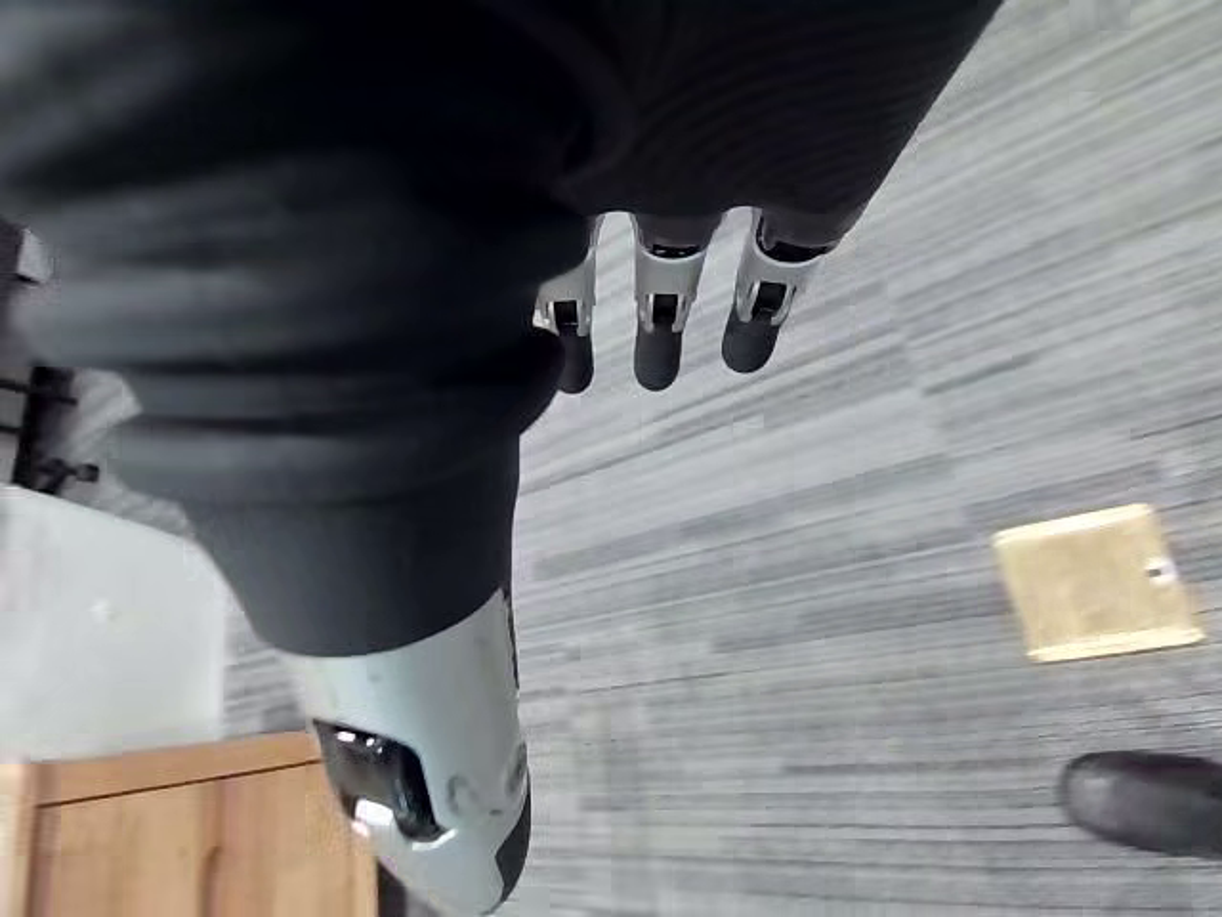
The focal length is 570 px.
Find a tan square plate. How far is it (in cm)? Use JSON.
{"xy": [1093, 581], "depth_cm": 47.6}
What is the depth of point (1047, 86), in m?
0.58
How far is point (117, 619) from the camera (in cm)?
103.4
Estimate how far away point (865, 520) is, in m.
0.59
